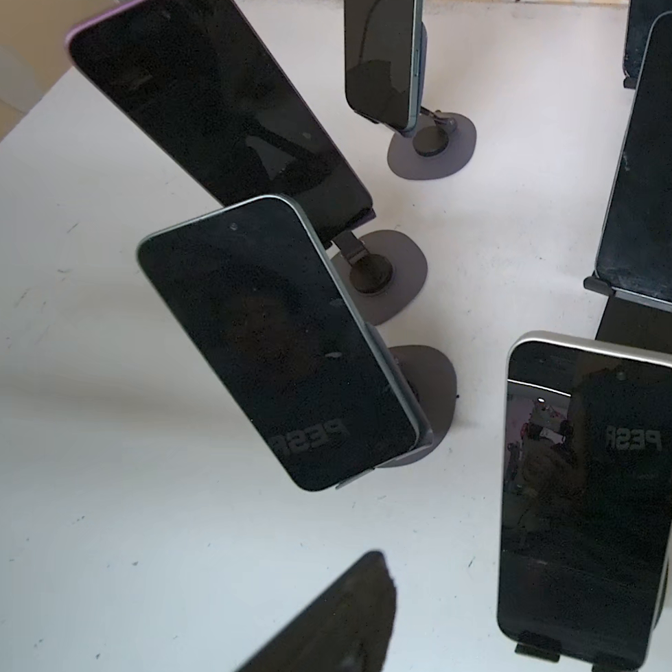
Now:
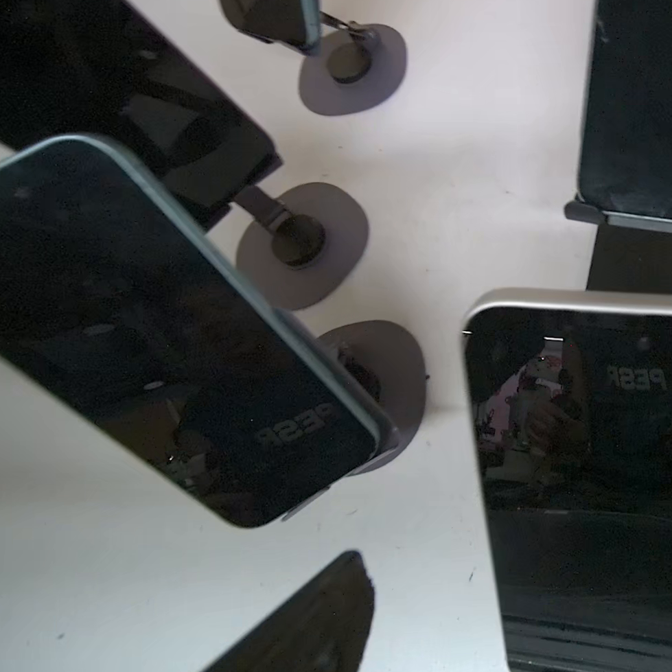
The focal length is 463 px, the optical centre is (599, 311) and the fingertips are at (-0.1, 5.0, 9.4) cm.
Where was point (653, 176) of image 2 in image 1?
[650, 267]
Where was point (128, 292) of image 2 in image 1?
[278, 300]
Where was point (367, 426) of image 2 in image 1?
[412, 423]
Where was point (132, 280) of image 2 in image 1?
[283, 292]
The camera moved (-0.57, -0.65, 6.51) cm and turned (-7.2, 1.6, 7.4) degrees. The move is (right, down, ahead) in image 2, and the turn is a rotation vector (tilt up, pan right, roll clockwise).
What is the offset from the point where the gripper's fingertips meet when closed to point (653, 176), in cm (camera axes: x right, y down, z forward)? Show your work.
Same point in image 1: (650, 267)
Lens distortion: small, but non-square pixels can throw off triangulation
Depth by eye ≈ 18.7 cm
Right of the camera ≈ 2.2 cm
Down from the camera ≈ -5.1 cm
Offset = (right, down, depth) − fingertips = (2.2, -5.1, 18.7) − (-0.1, 5.0, 9.4) = (2.3, -10.1, 9.3) cm
Would the fingertips close on that exact spot? no
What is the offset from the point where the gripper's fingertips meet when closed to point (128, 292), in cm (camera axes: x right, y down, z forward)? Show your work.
Same point in image 1: (278, 300)
Lens distortion: small
Without the rotation = (278, 300) rotated by (7.2, -1.6, -7.4) degrees = (254, 284)
Disparity in x = 254 − 128 = 126 px
Pixels from centre = 254 − 599 = -345 px
Depth = (focal length × move right − pixels from centre × move ahead) / disparity = (463 × (-0.57) − (-345) × 6.51) / 126 = (-263.91 − (-2245.95)) / 126 = 1982.04 / 126 = 15.7 cm
Right of the camera = (x − centre x) × depth / focal length = (128 − 599) × 15.7 / 463 = -16.0 cm
Down from the camera = (y − centre y) × depth / focal length = (292 − 311) × 15.7 / 463 = -0.6 cm
Offset = (right, down, depth) − fingertips = (-16.0, -0.6, 15.7) − (-0.1, 5.0, 9.4) = (-15.9, -5.6, 6.3) cm
Would the fingertips close on that exact spot? no
